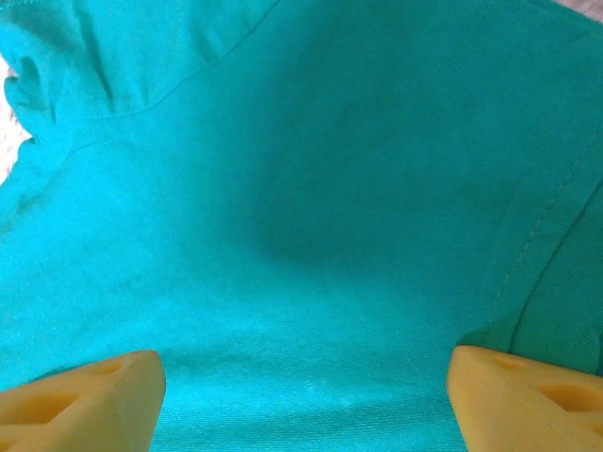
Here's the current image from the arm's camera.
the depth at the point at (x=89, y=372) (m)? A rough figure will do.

0.08 m

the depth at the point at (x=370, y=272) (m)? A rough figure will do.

0.10 m

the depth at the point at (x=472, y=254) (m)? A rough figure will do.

0.09 m

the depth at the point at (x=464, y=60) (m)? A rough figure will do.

0.09 m

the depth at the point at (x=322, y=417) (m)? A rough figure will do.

0.11 m

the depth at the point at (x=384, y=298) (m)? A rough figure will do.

0.10 m

